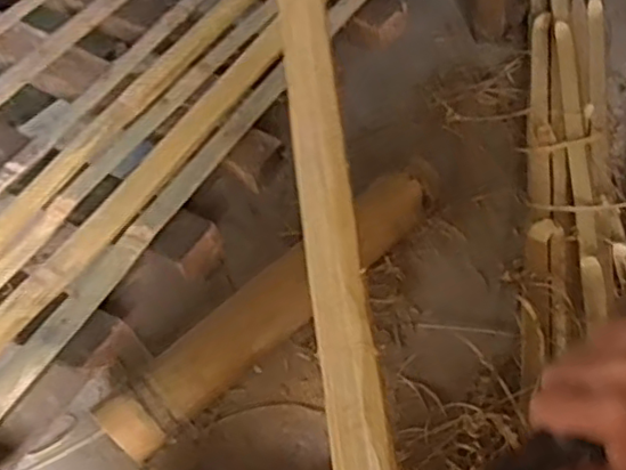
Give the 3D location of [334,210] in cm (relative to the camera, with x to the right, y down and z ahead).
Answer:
(1.8, -1.4, 42.8)

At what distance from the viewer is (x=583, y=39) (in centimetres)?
127.5

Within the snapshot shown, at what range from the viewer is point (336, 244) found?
414 millimetres

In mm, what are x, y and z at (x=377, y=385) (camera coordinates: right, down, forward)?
(38, 83, 359)

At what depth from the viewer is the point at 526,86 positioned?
1.216m

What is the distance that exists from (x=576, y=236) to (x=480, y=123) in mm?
294

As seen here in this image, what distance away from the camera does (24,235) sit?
2.508 feet

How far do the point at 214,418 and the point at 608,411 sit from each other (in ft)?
2.362

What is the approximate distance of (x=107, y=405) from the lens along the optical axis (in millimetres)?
889

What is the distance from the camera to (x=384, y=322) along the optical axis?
986mm

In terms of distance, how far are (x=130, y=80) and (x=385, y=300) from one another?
0.434m

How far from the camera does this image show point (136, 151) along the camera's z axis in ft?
2.690

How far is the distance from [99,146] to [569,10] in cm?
92.7

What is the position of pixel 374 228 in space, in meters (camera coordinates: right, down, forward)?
(0.105, -0.007, 1.049)

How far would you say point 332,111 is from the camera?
1.547 feet

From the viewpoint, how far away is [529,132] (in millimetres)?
1148

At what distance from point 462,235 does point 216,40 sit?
453mm
